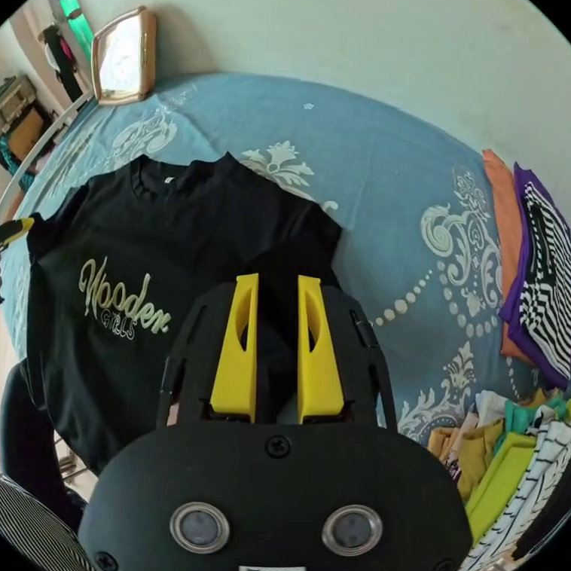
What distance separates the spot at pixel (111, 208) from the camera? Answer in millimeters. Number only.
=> 335
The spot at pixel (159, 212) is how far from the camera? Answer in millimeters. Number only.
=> 321
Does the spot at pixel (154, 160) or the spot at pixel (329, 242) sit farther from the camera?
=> spot at pixel (154, 160)
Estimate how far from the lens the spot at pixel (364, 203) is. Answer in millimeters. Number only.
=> 317
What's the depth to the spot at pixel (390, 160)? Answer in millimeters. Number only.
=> 337
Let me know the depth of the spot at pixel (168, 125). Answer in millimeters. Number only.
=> 390
